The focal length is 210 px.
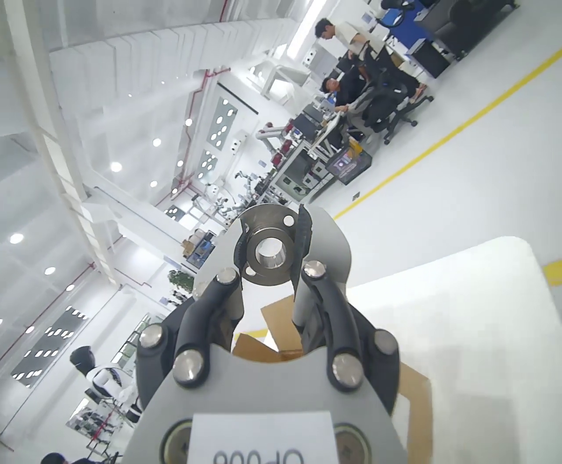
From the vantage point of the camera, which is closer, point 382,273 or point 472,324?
point 472,324

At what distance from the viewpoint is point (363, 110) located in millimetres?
2888

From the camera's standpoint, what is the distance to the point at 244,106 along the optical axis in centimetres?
637.1

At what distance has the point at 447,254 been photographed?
111.1 centimetres

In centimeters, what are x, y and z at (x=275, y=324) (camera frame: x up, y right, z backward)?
(-25.5, 1.0, -54.0)

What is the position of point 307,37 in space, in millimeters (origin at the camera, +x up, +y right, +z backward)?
(5312, 1046, -5619)

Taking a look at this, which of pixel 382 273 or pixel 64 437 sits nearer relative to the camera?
pixel 382 273

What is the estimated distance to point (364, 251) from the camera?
1.78 m

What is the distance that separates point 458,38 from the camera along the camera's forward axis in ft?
6.94

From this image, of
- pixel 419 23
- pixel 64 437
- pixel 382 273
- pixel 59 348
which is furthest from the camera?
pixel 59 348

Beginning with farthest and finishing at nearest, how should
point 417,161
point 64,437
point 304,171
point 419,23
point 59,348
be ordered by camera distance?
point 59,348 → point 64,437 → point 304,171 → point 419,23 → point 417,161

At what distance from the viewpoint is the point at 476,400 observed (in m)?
0.28

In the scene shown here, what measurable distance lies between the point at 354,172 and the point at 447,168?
56.08 inches

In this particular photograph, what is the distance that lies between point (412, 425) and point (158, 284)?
26.366 ft

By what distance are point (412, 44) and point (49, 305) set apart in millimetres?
11259

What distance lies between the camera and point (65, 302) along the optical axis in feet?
20.76

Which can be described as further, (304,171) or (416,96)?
(304,171)

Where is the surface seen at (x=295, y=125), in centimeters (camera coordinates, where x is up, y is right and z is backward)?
(145.6, 34.7, -301.7)

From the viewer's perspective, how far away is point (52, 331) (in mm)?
5842

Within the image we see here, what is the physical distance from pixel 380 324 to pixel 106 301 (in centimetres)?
881.9

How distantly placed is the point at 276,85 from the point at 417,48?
4.35 m

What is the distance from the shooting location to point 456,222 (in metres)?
1.18

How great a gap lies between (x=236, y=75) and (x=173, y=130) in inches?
96.85
